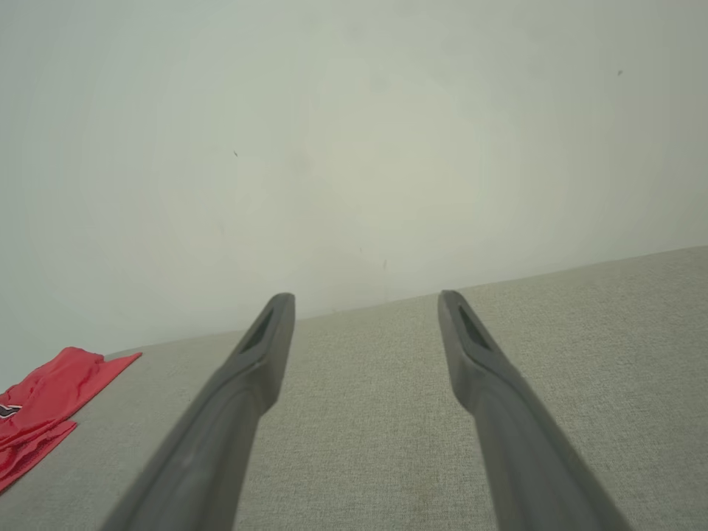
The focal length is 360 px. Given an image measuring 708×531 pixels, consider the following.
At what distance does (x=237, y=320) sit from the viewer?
749mm

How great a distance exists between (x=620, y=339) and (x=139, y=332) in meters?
0.887

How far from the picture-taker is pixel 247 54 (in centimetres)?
56.8

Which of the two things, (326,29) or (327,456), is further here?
(326,29)

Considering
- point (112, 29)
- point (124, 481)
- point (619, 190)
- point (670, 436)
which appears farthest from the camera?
point (112, 29)

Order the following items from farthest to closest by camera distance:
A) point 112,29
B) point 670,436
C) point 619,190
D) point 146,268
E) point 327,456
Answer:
point 146,268 > point 112,29 > point 619,190 > point 327,456 > point 670,436

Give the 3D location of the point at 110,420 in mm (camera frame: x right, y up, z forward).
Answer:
(-282, -179, 415)

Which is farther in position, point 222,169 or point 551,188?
point 222,169

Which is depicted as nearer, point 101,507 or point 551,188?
point 101,507

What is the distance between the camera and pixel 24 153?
2.341 feet

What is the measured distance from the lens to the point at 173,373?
1.573ft

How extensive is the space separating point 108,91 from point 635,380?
81.8 centimetres

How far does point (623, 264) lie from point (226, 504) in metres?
0.496

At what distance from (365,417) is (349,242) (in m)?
0.383

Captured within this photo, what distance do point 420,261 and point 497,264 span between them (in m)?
0.130

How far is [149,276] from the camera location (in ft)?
2.479

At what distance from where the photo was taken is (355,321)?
1.544ft

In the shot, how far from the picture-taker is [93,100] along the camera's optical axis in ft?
2.118

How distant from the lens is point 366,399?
31.5 centimetres

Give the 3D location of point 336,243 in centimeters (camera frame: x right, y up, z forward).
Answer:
(-3.0, 3.9, 64.4)

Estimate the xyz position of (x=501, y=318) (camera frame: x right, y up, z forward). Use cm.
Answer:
(15.6, -5.6, 36.8)

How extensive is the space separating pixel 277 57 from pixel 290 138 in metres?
0.111

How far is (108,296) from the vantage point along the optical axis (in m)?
0.798
